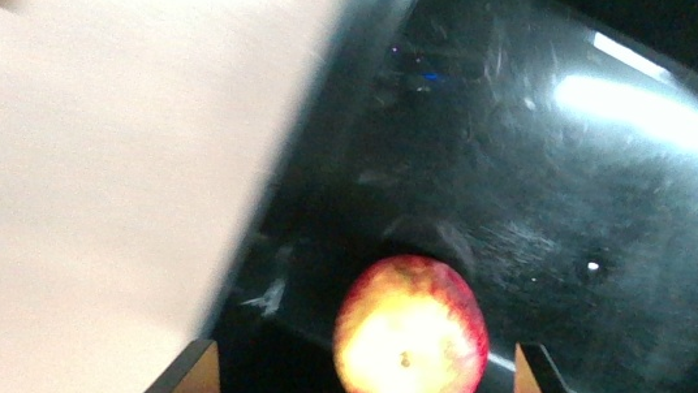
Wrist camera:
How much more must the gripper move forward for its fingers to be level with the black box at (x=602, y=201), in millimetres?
107

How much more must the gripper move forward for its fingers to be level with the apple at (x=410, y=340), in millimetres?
65

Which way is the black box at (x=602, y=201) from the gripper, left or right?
right

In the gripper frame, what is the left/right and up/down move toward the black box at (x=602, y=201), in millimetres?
right by 118 / up by 42

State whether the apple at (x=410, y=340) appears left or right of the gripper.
right

